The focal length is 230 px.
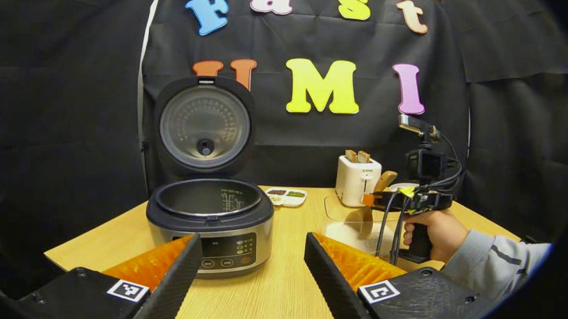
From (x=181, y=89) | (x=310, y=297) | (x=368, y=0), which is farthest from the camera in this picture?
(x=368, y=0)

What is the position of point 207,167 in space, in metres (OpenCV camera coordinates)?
(-0.167, 0.023, 0.465)

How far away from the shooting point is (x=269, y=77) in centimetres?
90.8

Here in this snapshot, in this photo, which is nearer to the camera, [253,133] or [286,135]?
[253,133]

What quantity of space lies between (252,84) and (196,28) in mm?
464

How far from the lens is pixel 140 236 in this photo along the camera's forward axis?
412 mm

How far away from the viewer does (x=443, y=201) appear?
0.267m

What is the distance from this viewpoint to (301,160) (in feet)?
3.177

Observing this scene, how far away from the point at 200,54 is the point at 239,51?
195 millimetres

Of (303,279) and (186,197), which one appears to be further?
(186,197)

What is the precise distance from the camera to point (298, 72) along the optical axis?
905 mm

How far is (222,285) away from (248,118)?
373mm

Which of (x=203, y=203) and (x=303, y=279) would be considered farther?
(x=203, y=203)

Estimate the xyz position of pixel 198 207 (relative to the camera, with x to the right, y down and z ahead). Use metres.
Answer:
(-0.176, 0.118, 0.433)

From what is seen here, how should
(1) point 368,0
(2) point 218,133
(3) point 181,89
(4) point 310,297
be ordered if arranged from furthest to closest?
(1) point 368,0, (2) point 218,133, (3) point 181,89, (4) point 310,297

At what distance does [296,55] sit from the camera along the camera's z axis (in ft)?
2.931

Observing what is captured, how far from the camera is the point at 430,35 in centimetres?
82.5

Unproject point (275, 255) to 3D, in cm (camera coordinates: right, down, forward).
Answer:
(-1.4, 22.6, 42.1)

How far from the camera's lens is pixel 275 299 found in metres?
0.287

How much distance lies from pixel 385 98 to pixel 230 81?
31.04 inches

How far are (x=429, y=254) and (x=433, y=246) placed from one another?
0.059 ft

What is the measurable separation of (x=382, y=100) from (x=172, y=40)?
42.28 inches

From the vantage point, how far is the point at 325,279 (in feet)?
0.356
